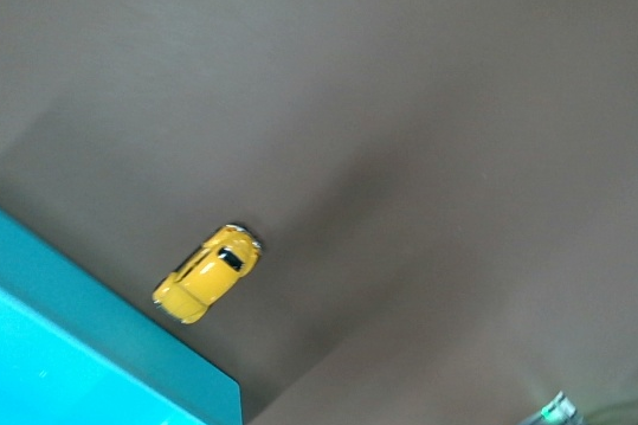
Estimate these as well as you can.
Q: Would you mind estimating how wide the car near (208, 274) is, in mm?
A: approximately 45 mm
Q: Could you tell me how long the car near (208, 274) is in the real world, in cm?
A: approximately 10.7 cm
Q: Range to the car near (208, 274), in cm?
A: approximately 40.8 cm
